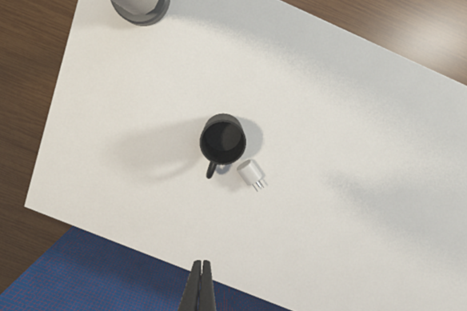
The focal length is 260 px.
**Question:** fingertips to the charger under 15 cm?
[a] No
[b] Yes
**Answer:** a

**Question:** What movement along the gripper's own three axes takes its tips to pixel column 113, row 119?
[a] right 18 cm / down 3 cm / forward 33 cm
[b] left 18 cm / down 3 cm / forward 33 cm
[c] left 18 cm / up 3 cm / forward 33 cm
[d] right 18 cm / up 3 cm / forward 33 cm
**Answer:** c

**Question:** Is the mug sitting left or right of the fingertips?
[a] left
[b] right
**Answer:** b

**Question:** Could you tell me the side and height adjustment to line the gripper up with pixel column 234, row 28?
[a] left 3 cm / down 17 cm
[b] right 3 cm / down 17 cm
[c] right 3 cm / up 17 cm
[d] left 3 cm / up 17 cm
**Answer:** c

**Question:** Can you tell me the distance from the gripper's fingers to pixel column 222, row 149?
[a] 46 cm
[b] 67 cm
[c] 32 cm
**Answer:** c

